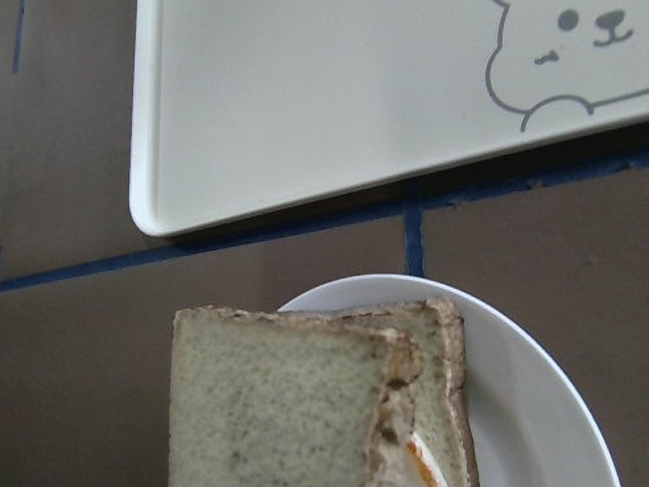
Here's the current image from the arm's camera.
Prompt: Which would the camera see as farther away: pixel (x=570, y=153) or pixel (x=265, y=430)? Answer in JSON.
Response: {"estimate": "pixel (x=570, y=153)"}

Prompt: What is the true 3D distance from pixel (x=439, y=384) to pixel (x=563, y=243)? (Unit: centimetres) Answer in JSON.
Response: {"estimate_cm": 7.8}

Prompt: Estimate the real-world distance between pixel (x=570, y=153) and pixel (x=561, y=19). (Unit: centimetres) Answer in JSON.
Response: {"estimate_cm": 6.3}

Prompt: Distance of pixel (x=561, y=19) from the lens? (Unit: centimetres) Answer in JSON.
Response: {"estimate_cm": 27.5}

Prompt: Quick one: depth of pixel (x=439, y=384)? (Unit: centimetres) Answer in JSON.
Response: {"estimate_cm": 23.6}

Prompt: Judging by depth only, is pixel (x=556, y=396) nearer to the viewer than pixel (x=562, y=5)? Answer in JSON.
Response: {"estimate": true}

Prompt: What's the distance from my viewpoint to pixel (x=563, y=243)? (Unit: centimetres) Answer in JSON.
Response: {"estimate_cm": 25.3}

